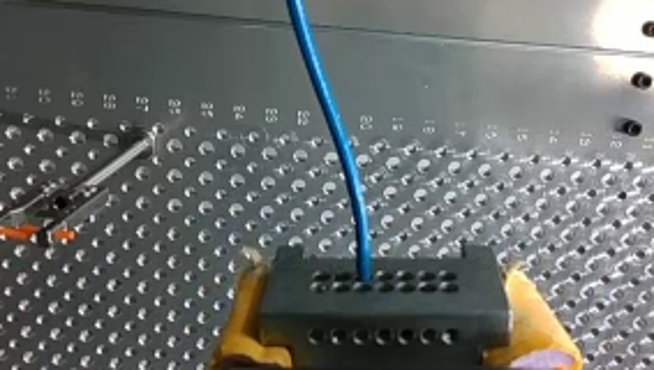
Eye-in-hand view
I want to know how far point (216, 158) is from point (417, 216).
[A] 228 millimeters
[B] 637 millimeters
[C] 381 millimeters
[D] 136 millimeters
D

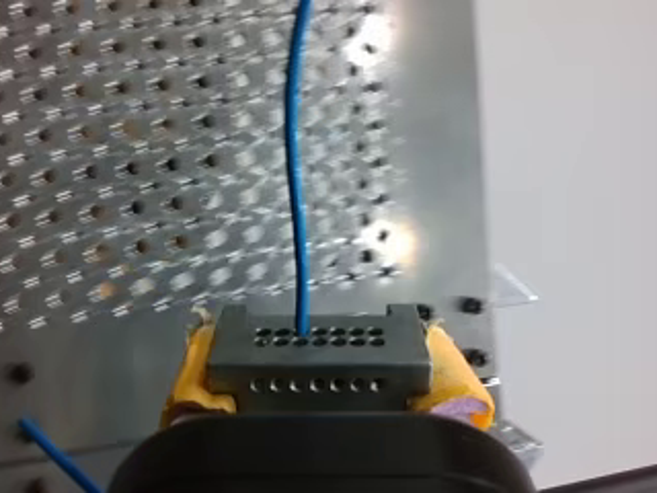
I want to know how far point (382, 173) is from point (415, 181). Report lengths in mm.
19 millimeters

